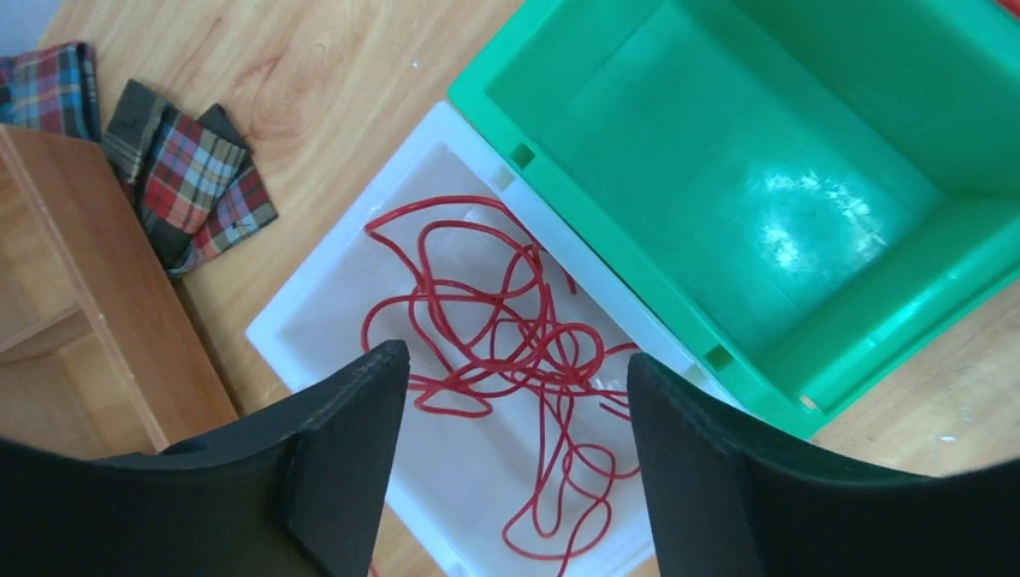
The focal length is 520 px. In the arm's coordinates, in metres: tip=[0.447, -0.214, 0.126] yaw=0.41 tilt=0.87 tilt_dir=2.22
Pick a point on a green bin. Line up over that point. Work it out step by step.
Green bin: at (766, 143)
Where the gripper would land: (574, 327)
Offset right in the picture ≈ 0.081 m
Offset up in the picture ≈ 0.081 m
Picture right, in the arm's axes = (cos(yaw), sin(yaw)) = (cos(0.41), sin(0.41)) = (0.917, 0.399)
Picture up, in the arm's axes = (-sin(yaw), cos(yaw)) = (-0.399, 0.917)
Move = offset right × picture right + offset up × picture up = 0.081 × (0.917, 0.399) + 0.081 × (-0.399, 0.917) = (0.042, 0.107) m
Target = tip + move = (0.447, -0.214) + (0.042, 0.107) = (0.489, -0.107) m
Distance to move = √(0.042² + 0.107²) = 0.115 m
Lined up already (within 0.02 m)? 0.115 ≥ 0.02, so no
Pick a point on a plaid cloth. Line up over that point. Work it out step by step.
Plaid cloth: at (47, 77)
Where the gripper would land: (574, 327)
Offset right in the picture ≈ -0.306 m
Offset up in the picture ≈ 0.134 m
Picture right, in the arm's axes = (cos(yaw), sin(yaw)) = (cos(0.41), sin(0.41)) = (0.917, 0.399)
Picture up, in the arm's axes = (-sin(yaw), cos(yaw)) = (-0.399, 0.917)
Move = offset right × picture right + offset up × picture up = -0.306 × (0.917, 0.399) + 0.134 × (-0.399, 0.917) = (-0.334, 0.001) m
Target = tip + move = (0.447, -0.214) + (-0.334, 0.001) = (0.113, -0.213) m
Distance to move = √((-0.334)² + 0.001²) = 0.334 m
Lined up already (within 0.02 m)? 0.334 ≥ 0.02, so no
